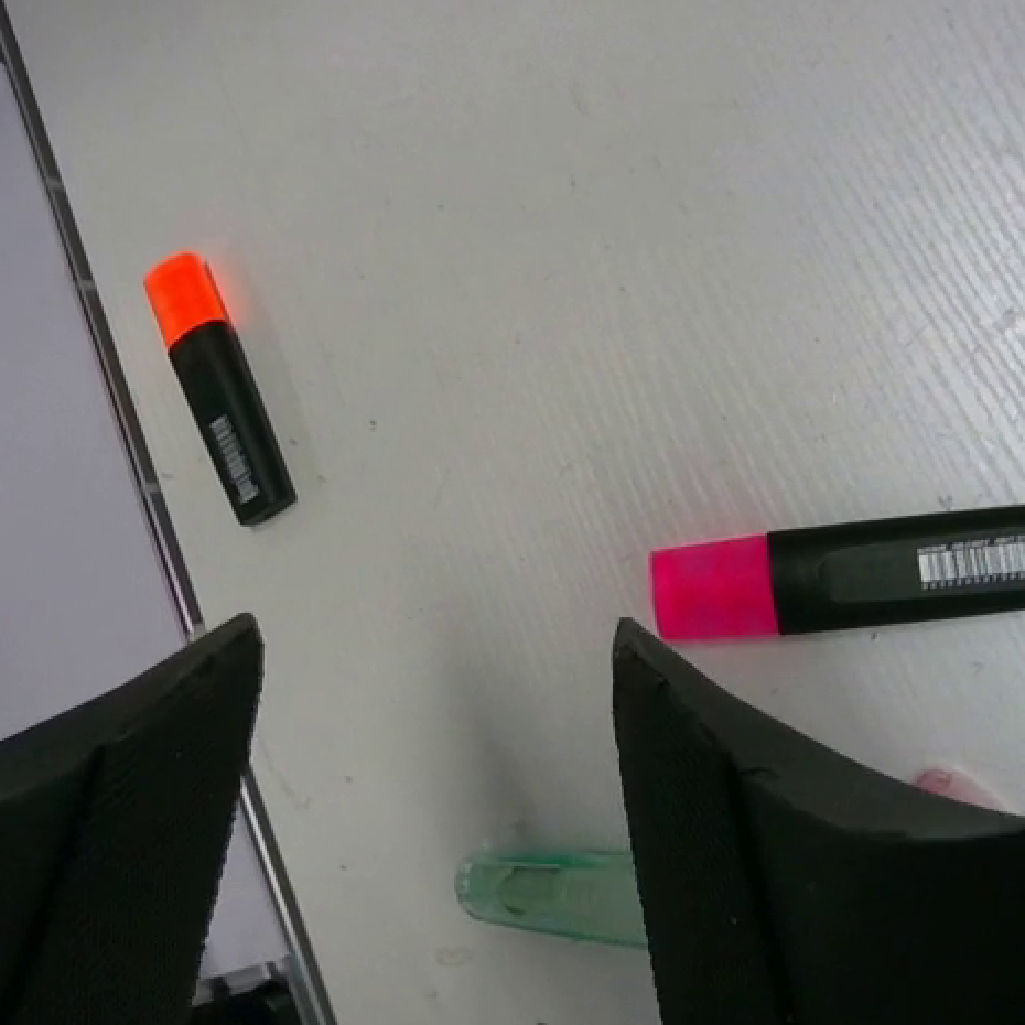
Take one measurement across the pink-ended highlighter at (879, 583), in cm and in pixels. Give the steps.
True size ≈ 2.6 cm
Edge pixels: (872, 520), (884, 626)
Apparent size = √((884 − 872)² + (626 − 520)²) = 107 px
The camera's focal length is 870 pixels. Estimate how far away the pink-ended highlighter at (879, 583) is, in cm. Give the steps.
Depth = focal length × true size ÷ apparent size = 870 × 2.6 ÷ 107 = 21.1 cm
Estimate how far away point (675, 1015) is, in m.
0.103
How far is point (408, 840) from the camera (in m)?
0.292
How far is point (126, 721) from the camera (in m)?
0.098
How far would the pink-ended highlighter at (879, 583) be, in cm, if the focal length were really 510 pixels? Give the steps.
Depth = focal length × true size ÷ apparent size = 510 × 2.6 ÷ 107 = 12.4 cm
